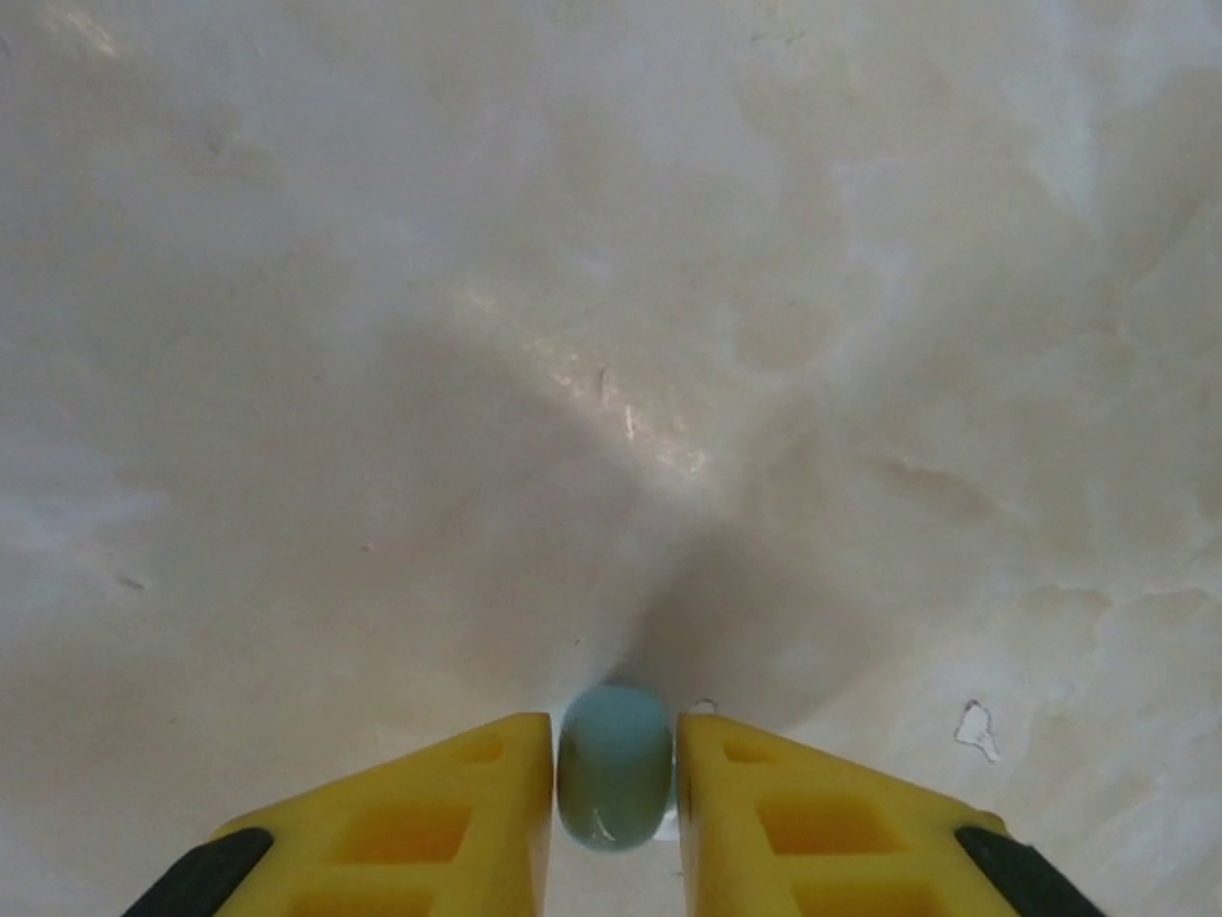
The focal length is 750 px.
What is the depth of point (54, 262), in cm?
6.5
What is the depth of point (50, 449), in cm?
7.0
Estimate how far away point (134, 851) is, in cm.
8.7
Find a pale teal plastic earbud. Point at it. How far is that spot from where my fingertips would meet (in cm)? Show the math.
Where the fingertips would meet: at (616, 750), depth ≈ 9.3 cm
Pale teal plastic earbud: at (617, 744), depth ≈ 8.9 cm
Forward = object depth - fingertip depth = 8.9 - 9.3 = -0.4 cm
Right of the fingertips ≈ 0.0 cm
Down from the fingertips ≈ -0.2 cm
Straight-line distance = √(forward² + right² + down²) = √((-0.4)² + 0.0² + (-0.2)²) = 0.4 cm
